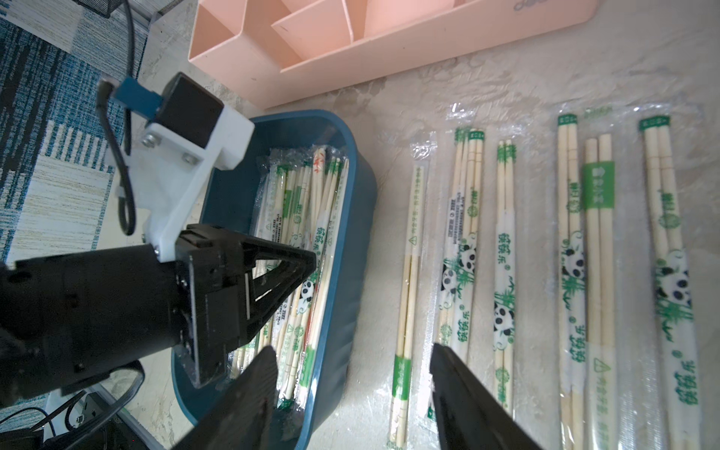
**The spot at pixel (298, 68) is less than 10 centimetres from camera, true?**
No.

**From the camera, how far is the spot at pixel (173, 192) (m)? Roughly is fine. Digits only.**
0.14

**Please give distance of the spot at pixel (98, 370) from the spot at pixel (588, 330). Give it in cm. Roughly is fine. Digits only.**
26

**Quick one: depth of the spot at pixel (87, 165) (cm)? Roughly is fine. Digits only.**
57

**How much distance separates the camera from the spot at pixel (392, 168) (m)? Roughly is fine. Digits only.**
0.23

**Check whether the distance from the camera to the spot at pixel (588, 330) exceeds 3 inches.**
Yes.

